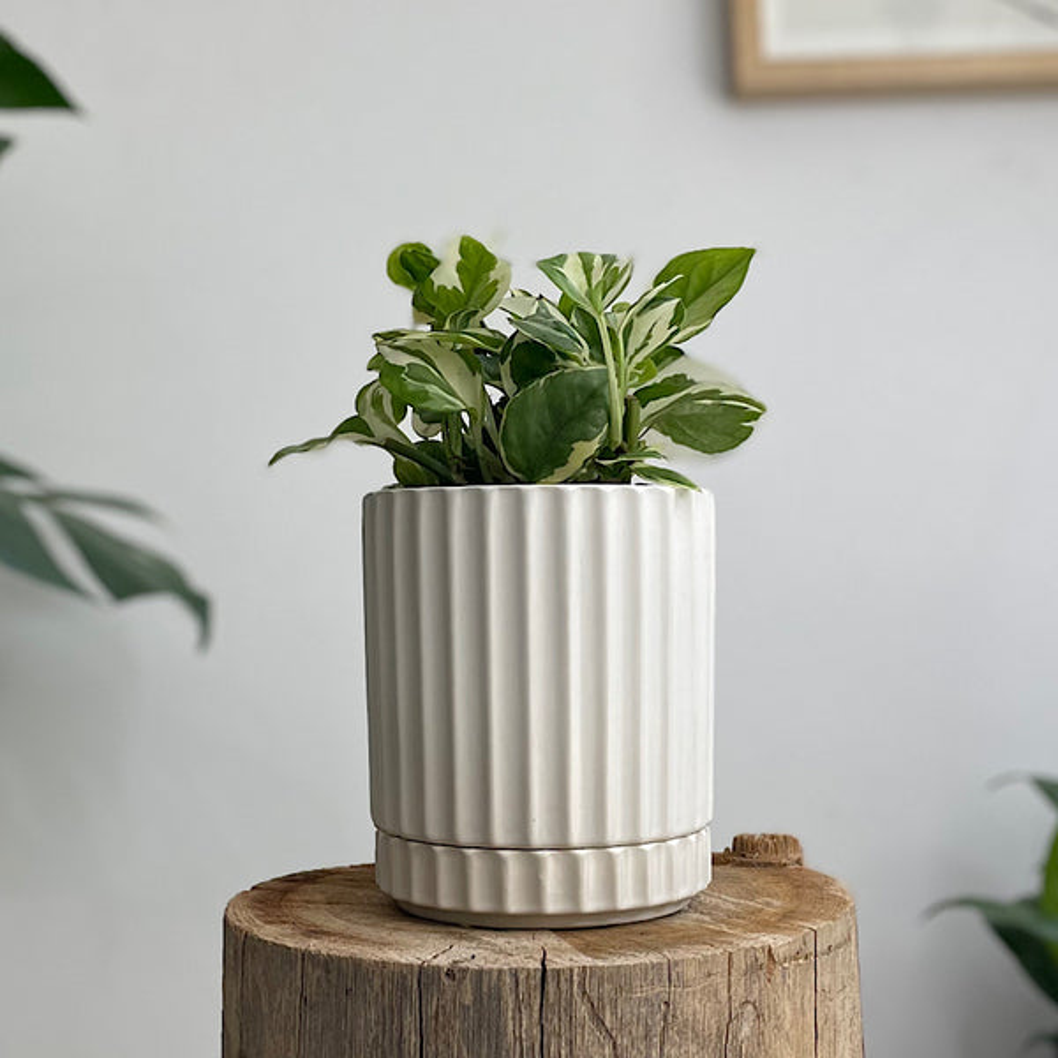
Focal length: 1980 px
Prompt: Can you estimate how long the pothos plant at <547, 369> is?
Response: ~19.6 cm.

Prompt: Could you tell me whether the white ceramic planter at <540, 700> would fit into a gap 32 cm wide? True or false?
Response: True.

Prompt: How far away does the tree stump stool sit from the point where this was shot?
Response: ~71.6 cm.

